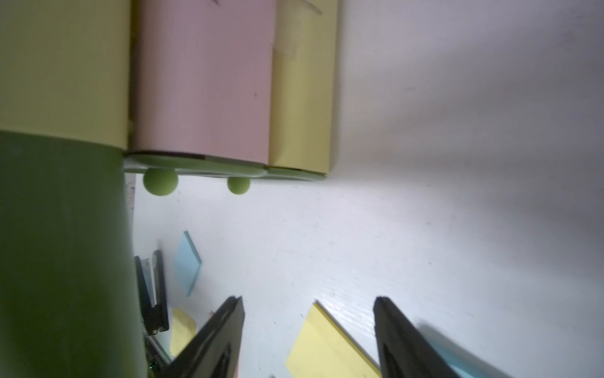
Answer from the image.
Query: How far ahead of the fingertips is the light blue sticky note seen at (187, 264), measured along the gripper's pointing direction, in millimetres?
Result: 215 mm
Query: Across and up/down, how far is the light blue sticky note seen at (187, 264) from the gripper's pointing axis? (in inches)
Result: left by 8 in, down by 8 in
